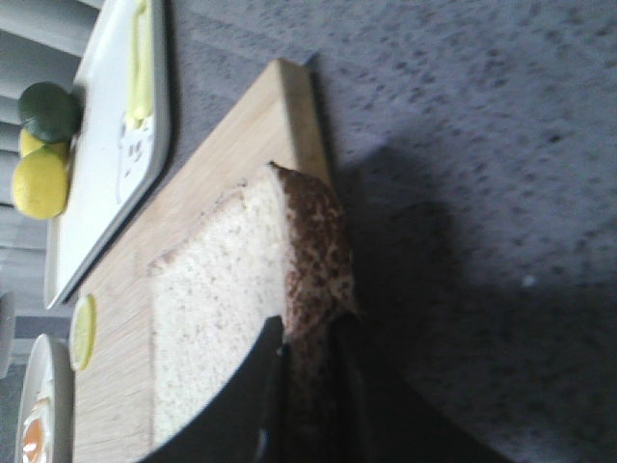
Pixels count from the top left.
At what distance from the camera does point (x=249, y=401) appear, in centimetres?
Maybe 7.7 cm.
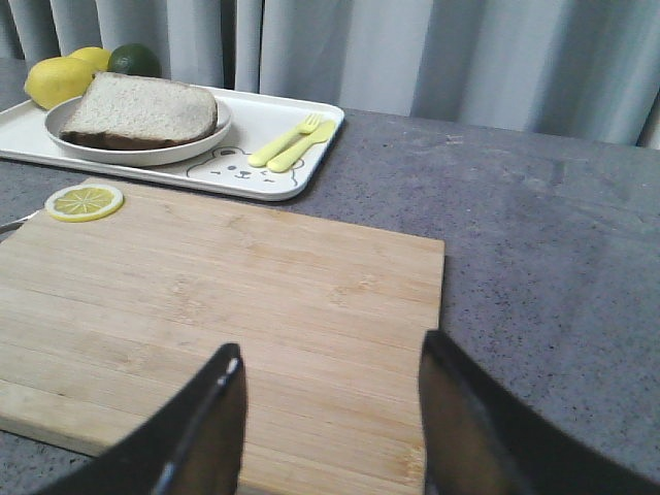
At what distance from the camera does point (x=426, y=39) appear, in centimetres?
Maybe 66.2 cm.
